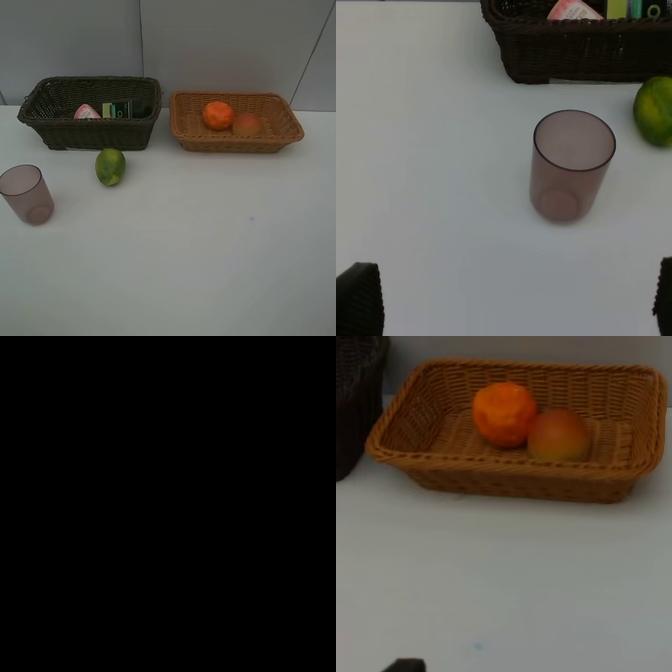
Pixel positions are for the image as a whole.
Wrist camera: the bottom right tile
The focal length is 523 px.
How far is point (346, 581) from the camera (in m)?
0.501
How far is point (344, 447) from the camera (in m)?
0.585
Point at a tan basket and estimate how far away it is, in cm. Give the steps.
Location: (523, 480)
Opposite edges: (374, 425), (665, 435)
Span in pixels = sqrt((665 - 374)^2 + (435 - 425)^2) = 291 px
True span: about 30.1 cm
Depth = focal length * true span / span in pixels = 523 * 30.1 / 291 = 54.1 cm
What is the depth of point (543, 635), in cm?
45.1
